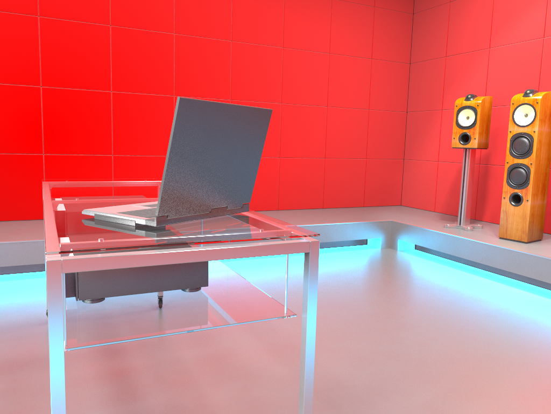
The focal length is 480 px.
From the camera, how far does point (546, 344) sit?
2.21m

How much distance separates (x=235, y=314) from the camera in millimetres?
1138

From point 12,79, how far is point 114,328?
10.2 ft

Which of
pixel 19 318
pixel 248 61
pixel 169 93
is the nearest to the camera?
pixel 19 318

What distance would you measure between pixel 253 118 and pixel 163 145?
2951 millimetres

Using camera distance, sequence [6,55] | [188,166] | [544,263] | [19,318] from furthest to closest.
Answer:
[6,55], [544,263], [19,318], [188,166]

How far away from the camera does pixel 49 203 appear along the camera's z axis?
55.7 inches

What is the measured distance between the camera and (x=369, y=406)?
1644 millimetres

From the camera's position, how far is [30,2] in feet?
11.3

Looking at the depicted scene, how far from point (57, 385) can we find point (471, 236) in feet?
10.5

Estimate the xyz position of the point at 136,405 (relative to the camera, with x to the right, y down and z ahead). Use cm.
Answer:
(-47, 67, 160)

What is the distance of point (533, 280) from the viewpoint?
10.5 ft

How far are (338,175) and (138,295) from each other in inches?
147

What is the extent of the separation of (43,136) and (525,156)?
3.48 m

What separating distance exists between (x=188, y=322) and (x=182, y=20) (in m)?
3.42

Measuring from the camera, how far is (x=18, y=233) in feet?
10.3

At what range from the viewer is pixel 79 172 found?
3742mm

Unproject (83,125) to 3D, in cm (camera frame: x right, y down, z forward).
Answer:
(-149, -63, 371)

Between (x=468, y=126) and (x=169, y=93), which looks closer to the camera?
(x=468, y=126)

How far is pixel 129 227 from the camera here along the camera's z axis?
1.07m

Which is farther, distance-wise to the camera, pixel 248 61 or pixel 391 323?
pixel 248 61

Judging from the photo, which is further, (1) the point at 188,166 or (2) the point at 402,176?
(2) the point at 402,176

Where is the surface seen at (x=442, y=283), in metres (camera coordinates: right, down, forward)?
(1.11, 0.50, 3.16)
